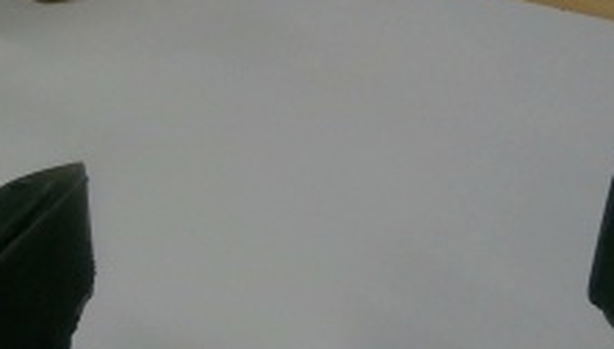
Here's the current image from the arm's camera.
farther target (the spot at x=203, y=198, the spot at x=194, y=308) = spot at x=203, y=198
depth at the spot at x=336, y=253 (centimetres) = 24.1
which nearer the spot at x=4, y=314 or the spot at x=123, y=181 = spot at x=4, y=314
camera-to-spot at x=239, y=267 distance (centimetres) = 23.5
